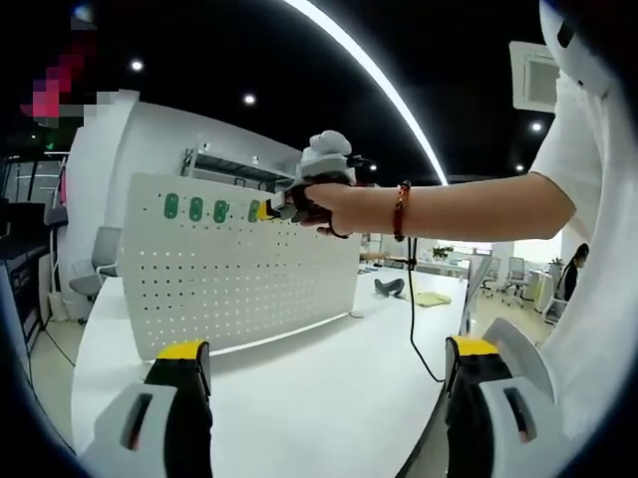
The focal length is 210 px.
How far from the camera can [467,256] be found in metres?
4.839

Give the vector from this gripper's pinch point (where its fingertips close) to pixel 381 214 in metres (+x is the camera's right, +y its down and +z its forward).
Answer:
(0.063, -0.082, 0.093)

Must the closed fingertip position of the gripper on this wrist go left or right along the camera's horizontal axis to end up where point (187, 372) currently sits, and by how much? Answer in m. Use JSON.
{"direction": "left", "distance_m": 0.056}

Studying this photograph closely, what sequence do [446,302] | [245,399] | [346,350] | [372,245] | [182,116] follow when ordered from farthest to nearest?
[372,245], [182,116], [446,302], [346,350], [245,399]

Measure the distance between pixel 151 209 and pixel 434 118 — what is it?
3.572 metres

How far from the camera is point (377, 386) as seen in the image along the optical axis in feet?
1.127

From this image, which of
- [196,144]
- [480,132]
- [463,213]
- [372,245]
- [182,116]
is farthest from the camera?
[372,245]

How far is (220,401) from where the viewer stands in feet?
0.807

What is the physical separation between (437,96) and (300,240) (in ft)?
9.566

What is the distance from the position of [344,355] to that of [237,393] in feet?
0.919

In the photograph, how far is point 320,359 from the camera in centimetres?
44.2

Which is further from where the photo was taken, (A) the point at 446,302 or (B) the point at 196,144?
(B) the point at 196,144

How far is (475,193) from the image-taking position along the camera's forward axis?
17.0cm

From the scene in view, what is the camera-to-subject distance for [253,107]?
2574 millimetres

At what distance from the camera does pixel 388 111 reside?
2670mm

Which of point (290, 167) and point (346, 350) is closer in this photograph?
point (346, 350)

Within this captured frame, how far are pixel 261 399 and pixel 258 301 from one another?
23.8 centimetres

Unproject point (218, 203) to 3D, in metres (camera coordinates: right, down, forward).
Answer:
(-0.209, -0.080, 0.375)

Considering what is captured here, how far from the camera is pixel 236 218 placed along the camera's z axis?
409mm

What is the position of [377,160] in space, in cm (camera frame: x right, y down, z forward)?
(124.8, -196.1, 459.6)

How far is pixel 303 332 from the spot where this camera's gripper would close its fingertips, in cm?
50.5

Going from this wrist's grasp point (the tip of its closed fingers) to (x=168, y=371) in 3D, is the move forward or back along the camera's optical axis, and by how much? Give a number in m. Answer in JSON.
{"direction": "back", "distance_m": 0.066}

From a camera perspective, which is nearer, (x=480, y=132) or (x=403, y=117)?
(x=403, y=117)

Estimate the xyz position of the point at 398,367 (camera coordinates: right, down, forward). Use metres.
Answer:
(0.173, 0.291, 0.410)

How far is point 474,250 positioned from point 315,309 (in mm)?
5883

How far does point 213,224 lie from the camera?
372 millimetres

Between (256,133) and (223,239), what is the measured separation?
3.223m
